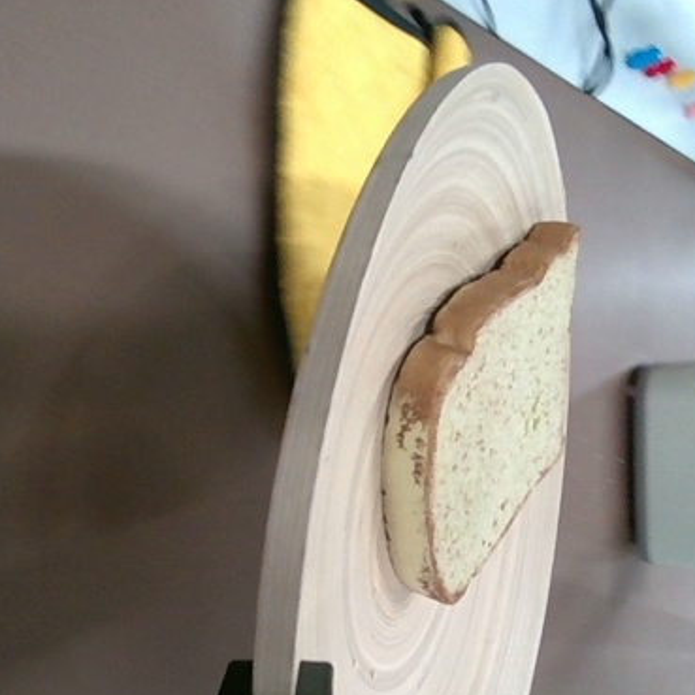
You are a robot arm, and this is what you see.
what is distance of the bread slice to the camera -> 24.5cm
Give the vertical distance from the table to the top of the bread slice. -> 14.5cm
